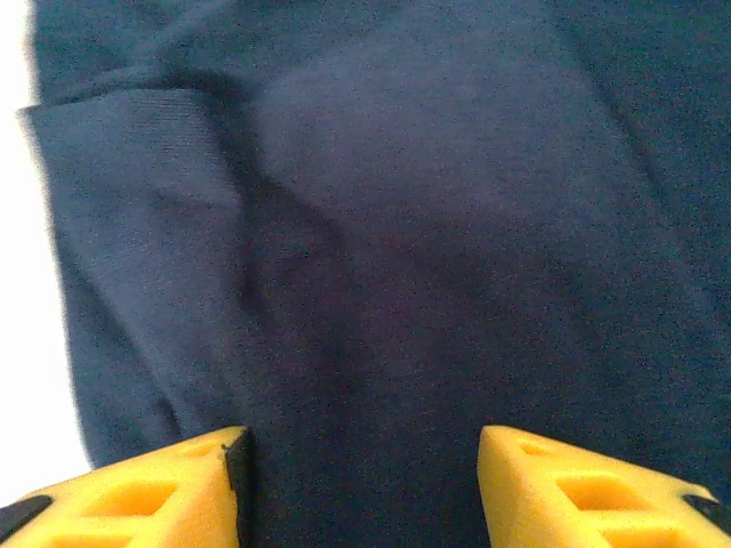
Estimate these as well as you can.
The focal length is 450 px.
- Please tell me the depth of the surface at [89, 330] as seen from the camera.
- 11.2 centimetres.
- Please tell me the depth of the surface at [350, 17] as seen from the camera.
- 12.1 centimetres.
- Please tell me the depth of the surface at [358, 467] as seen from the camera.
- 10.1 centimetres.
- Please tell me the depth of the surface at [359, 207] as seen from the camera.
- 10.9 centimetres.
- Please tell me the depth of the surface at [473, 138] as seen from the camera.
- 10.8 centimetres.
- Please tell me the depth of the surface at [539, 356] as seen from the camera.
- 10.1 centimetres.
